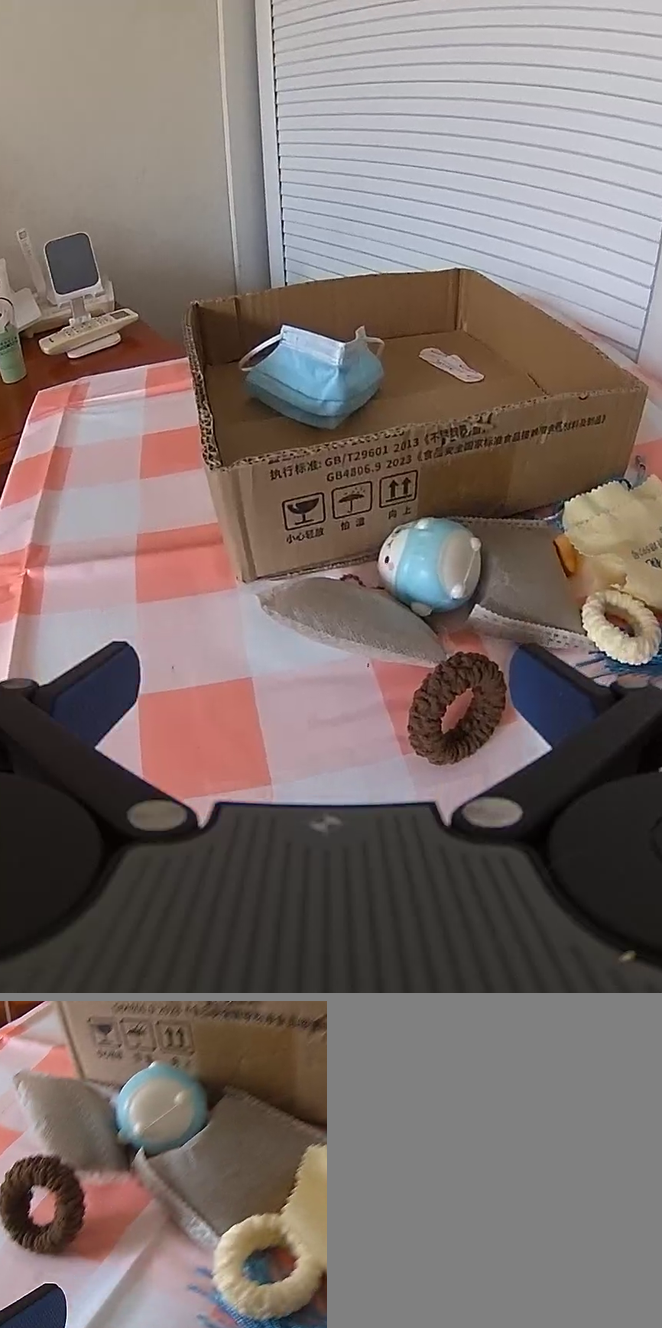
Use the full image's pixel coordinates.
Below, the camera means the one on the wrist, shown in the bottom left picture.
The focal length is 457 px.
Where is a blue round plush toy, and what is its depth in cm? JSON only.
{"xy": [160, 1117], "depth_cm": 20.7}
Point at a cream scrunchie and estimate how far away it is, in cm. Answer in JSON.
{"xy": [267, 1265], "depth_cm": 17.5}
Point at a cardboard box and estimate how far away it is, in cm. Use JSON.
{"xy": [290, 1054], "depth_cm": 21.1}
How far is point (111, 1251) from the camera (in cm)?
19.4
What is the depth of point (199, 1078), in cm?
24.6
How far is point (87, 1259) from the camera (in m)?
0.193
